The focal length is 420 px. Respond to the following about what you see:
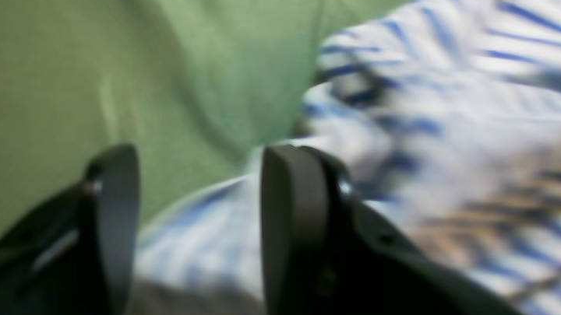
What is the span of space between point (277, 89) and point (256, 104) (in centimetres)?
1.6

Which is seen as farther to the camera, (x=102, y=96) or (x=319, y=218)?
(x=102, y=96)

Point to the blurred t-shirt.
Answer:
[554,110]

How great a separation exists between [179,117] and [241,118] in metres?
0.035

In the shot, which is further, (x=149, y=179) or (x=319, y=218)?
(x=149, y=179)

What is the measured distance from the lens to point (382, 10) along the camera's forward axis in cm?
28.6

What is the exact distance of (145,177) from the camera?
0.221m

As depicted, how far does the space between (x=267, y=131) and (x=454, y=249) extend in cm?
11.1

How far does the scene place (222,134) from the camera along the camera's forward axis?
23.8 cm

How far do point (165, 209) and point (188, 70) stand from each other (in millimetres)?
83

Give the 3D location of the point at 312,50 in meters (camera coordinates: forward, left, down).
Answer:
(0.266, -0.017, -0.063)

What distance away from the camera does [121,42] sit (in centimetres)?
24.1

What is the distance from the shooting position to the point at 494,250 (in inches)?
8.55

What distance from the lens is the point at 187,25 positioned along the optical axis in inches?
9.96

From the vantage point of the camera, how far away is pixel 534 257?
0.218 m

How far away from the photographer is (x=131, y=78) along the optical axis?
0.236m

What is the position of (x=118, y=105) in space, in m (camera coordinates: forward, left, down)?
(0.229, 0.091, -0.030)

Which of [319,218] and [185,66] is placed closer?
[319,218]
